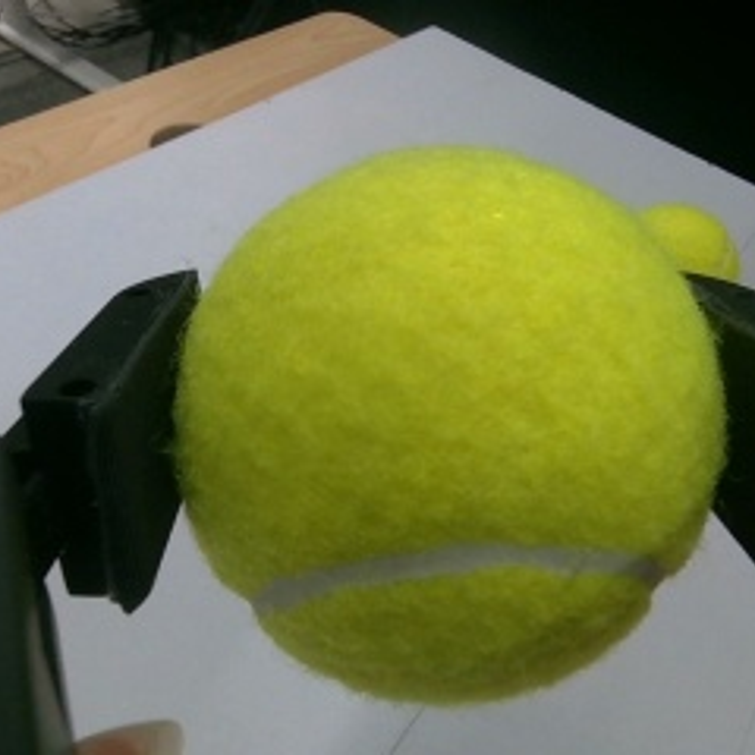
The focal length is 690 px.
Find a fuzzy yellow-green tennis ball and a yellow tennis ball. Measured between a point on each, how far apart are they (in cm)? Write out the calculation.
Fuzzy yellow-green tennis ball: at (448, 410), depth ~ 5.2 cm
Yellow tennis ball: at (690, 231), depth ~ 31.4 cm
Gap across the image ~ 15.3 cm
Depth gap = 31.4 - 5.2 = 26.2 cm
Straight-line distance = sqrt(gap across the image**2 + depth gap**2) = sqrt(15.3**2 + 26.2**2) = 30.3 cm
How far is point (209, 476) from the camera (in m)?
0.06
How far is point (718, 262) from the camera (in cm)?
31.3
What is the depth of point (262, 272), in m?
0.06
